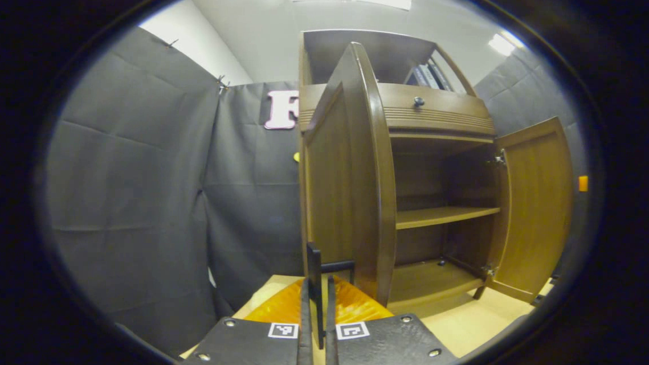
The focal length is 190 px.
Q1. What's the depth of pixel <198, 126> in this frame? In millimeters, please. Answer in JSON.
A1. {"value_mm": 396}

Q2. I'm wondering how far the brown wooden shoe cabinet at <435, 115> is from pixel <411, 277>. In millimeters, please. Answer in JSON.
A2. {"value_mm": 312}

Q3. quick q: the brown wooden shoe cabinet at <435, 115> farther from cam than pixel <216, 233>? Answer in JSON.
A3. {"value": false}

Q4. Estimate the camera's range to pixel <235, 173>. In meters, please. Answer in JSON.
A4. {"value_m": 0.448}

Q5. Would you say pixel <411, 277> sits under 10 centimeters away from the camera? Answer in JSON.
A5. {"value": false}

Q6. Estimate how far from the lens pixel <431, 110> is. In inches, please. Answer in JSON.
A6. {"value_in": 7.4}

